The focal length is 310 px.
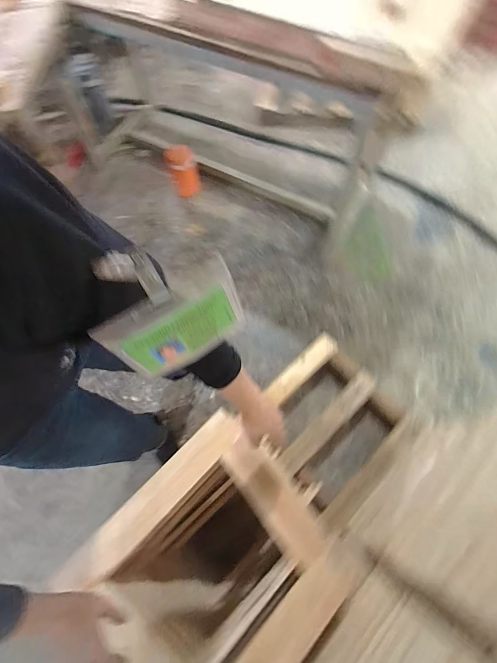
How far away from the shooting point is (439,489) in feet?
2.529

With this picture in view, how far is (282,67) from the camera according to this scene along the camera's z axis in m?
0.897

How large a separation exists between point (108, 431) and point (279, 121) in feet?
6.767

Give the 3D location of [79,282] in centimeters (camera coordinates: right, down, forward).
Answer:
(-10.4, -3.0, 19.1)

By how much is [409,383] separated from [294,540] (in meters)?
0.915

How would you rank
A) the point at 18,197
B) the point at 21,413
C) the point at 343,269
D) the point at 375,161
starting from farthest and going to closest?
the point at 375,161, the point at 343,269, the point at 21,413, the point at 18,197

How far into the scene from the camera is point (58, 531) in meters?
1.162

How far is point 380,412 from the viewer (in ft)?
4.109

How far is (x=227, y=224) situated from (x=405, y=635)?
65.15 inches

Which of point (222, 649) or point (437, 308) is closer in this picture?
point (222, 649)

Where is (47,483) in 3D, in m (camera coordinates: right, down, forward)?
(-0.785, 0.595, 1.218)

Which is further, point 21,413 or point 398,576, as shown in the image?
point 398,576

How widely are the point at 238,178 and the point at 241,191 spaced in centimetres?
8.2

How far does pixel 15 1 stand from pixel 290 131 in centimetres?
139.7

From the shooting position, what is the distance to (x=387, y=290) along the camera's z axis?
5.461 feet

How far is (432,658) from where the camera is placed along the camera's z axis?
420mm

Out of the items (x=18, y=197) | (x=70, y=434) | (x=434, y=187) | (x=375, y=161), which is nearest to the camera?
(x=18, y=197)

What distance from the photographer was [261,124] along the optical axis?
6.564ft

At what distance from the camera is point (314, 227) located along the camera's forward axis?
1642 millimetres

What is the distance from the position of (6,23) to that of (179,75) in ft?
4.977

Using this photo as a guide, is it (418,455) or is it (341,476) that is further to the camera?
(341,476)

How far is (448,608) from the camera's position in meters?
0.461

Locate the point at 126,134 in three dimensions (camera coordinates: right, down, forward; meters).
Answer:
(-0.754, -1.218, 1.928)
